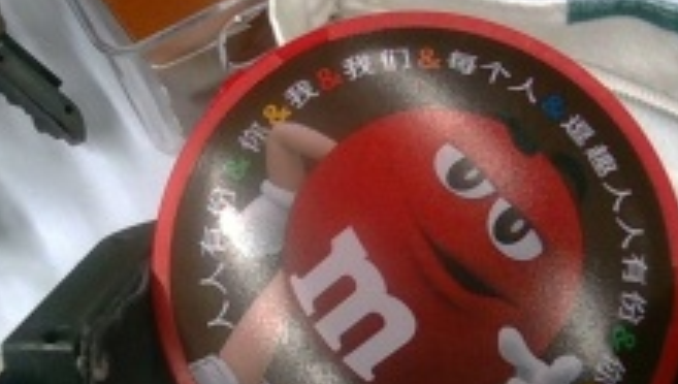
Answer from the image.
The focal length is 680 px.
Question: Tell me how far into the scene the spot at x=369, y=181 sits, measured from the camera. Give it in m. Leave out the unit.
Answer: 0.085

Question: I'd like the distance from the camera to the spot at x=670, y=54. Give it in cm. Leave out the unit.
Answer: 15.7

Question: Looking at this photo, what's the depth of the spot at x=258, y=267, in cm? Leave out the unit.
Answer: 8.4

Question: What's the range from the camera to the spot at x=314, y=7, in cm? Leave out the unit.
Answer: 18.3

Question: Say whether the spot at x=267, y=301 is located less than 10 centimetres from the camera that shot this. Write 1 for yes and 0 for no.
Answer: 1

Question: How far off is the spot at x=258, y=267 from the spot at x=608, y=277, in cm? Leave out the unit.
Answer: 4.3

